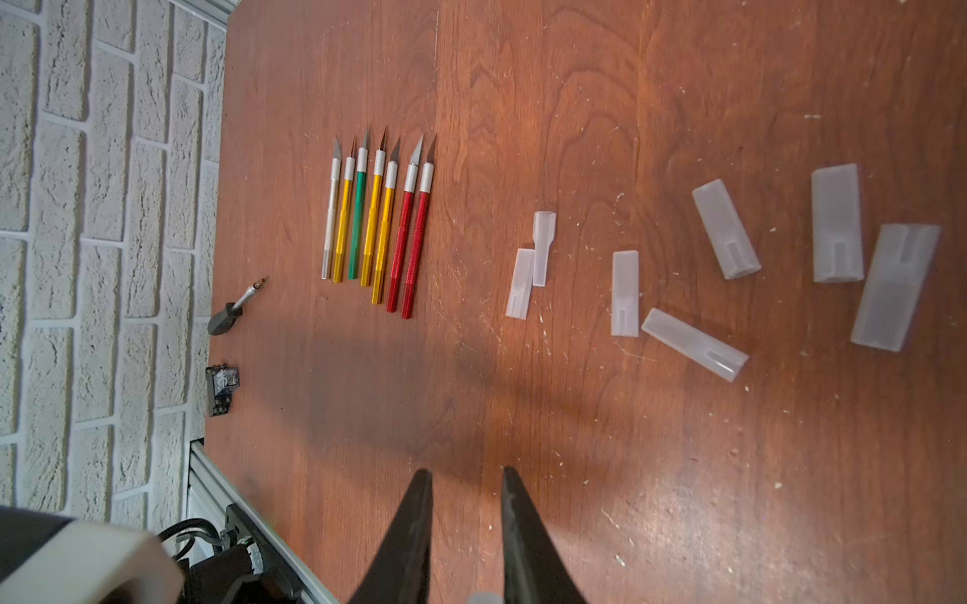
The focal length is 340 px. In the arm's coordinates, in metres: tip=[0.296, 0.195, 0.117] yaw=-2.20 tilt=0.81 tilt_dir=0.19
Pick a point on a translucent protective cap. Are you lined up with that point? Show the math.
Translucent protective cap: at (696, 345)
Where the gripper would land if lowered straight down: (594, 407)
Error right in the image ≈ 0.047 m
Error up in the image ≈ 0.034 m
Image right, in the arm's axes = (cos(yaw), sin(yaw)) = (cos(-2.20), sin(-2.20)) = (-0.589, -0.808)
Image up, in the arm's axes = (-sin(yaw), cos(yaw)) = (0.808, -0.589)
Move = error right × image right + error up × image up = 0.047 × (-0.589, -0.808) + 0.034 × (0.808, -0.589) = (0.000, -0.058) m
Goal = tip + move = (0.296, 0.195) + (0.000, -0.058) = (0.296, 0.137) m
Distance to move = √(0.000² + (-0.058)²) = 0.058 m
Lined up (within 0.02 m)? 0.058 ≥ 0.02, so no
